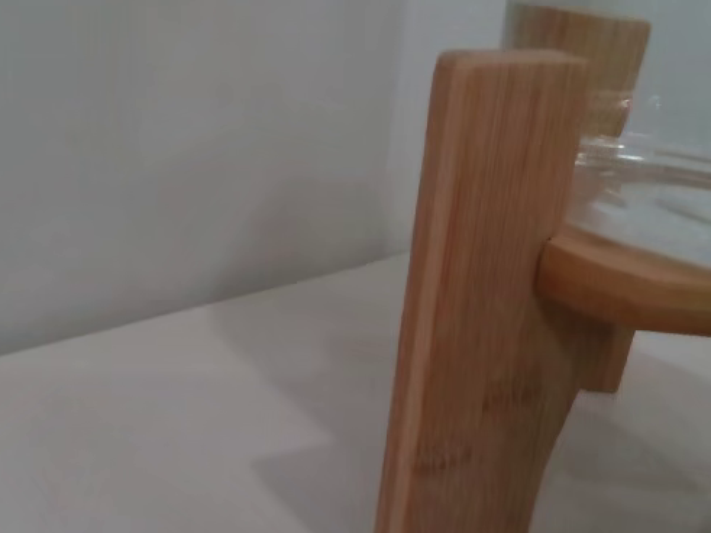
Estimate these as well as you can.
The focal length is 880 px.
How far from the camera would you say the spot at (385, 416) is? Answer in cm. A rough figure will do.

32 cm

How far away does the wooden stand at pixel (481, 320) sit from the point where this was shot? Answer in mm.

205 mm

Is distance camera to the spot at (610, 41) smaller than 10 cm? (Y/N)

N

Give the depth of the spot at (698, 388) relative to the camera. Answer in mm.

366 mm

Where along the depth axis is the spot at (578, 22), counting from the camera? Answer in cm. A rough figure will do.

21 cm

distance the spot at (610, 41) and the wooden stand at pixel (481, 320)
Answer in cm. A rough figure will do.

7 cm

